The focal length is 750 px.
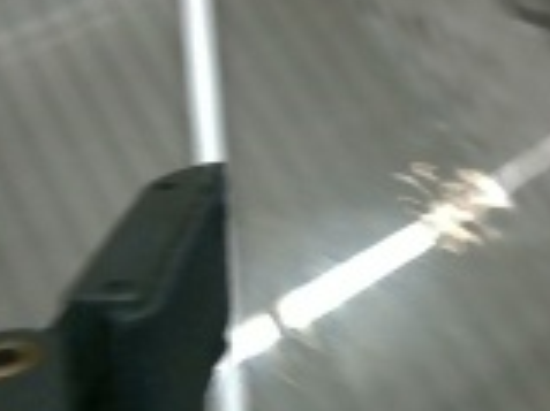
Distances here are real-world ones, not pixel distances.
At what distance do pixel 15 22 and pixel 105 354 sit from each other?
0.650 feet

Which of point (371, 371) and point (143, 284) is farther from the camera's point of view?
point (371, 371)

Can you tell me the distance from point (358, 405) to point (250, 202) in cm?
6.3

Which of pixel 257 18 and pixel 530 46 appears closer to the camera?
pixel 530 46

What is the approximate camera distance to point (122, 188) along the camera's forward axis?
218 mm

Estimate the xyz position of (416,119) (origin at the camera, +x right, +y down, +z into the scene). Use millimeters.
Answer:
(43, -26, 223)

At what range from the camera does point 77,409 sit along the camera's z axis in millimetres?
67

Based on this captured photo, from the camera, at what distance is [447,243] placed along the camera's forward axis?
0.208 metres

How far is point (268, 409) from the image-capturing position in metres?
0.192

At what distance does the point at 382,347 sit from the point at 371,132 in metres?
0.064

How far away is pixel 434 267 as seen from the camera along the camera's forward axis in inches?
8.10

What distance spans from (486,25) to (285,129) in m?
0.066

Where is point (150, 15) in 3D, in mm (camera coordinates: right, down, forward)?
(-39, -61, 242)

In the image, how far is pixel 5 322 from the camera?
20.3cm

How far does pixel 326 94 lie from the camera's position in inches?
8.98

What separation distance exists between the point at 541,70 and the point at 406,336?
3.64 inches

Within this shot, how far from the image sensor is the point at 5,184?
0.722 ft

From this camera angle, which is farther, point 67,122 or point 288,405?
point 67,122

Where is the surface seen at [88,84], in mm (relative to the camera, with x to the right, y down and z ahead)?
(-56, -37, 232)

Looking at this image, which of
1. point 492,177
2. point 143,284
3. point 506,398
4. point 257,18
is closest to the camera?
point 143,284

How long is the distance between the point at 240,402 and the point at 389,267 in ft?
0.174

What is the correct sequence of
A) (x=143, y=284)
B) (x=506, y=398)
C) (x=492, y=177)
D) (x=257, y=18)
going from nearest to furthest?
(x=143, y=284) < (x=506, y=398) < (x=492, y=177) < (x=257, y=18)

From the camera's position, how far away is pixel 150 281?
0.245 feet
